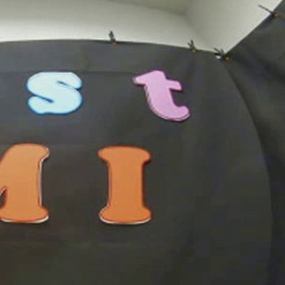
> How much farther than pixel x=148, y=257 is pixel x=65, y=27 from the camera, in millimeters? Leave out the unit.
602
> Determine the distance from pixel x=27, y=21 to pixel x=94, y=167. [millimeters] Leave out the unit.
1045
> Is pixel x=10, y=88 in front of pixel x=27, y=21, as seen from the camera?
yes
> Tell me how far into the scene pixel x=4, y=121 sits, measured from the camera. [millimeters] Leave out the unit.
946
